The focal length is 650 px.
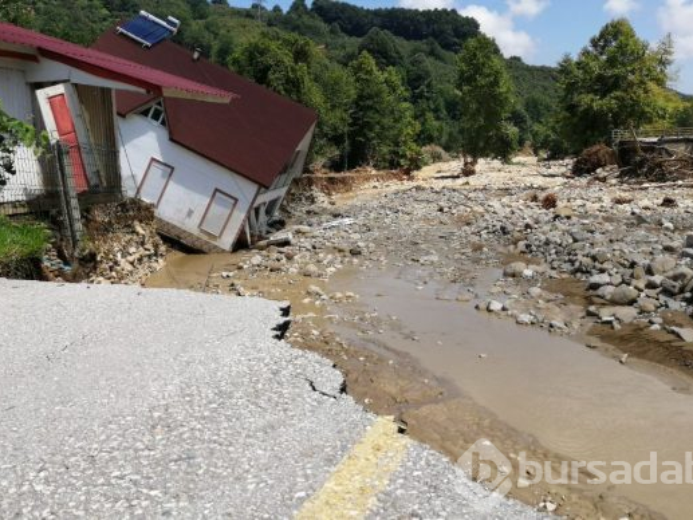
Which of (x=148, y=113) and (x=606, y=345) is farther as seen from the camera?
(x=148, y=113)

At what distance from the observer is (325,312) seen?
11458 mm

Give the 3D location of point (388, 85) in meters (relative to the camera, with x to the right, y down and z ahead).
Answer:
(3.04, -12.76, 47.59)

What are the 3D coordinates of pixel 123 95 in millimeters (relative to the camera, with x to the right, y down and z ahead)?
(-5463, -4033, 16094)

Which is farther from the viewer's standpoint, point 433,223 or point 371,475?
point 433,223

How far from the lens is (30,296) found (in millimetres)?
7349

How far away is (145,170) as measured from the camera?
16010 millimetres

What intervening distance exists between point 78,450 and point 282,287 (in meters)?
9.34

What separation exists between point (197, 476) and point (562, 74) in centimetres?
4647

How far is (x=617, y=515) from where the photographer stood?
5.25 meters

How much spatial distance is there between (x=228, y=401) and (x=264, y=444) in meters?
0.69

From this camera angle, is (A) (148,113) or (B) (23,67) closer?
(B) (23,67)

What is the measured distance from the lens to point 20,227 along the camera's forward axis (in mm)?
9279

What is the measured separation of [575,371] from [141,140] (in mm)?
11714

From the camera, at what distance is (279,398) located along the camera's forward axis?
5081 mm

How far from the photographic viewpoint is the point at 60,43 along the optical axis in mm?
12626

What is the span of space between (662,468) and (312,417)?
371 cm

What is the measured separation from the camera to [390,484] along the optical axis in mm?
4032

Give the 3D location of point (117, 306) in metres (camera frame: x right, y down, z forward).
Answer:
(-2.53, 0.51, 7.23)

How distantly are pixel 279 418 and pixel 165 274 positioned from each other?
10231 millimetres

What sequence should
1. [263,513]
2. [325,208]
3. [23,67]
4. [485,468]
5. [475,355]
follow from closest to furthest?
[263,513]
[485,468]
[475,355]
[23,67]
[325,208]

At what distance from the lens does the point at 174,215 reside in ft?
53.3

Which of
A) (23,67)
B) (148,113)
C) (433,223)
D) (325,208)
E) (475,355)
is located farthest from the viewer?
(325,208)
